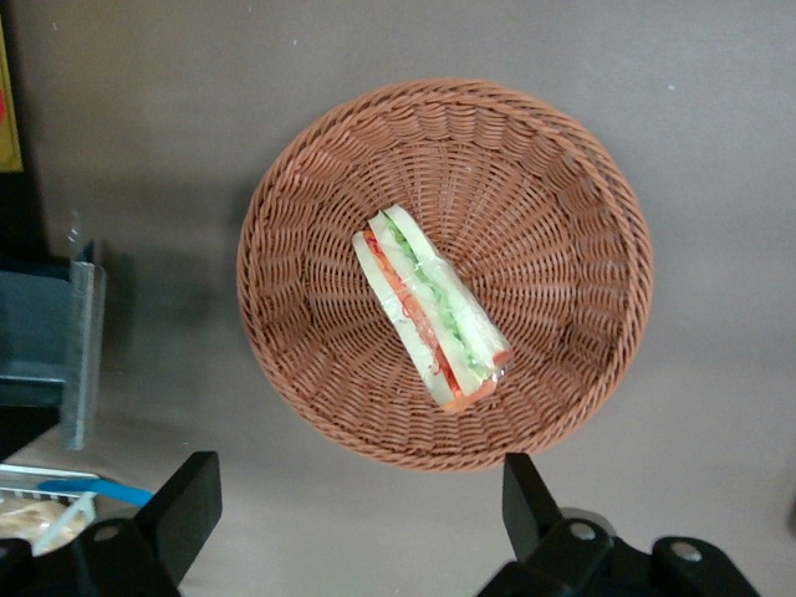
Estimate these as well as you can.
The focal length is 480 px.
distance from the basket located at (x=572, y=187) to the sandwich located at (x=430, y=309) is roughly 13.0 cm
The estimated width of the sandwich located at (x=430, y=309) is 5.3 cm.
The range from the camera to the sandwich located at (x=430, y=309) is 30.8 cm.
Side to side, the width of the basket located at (x=572, y=187) is about 29.0 cm.
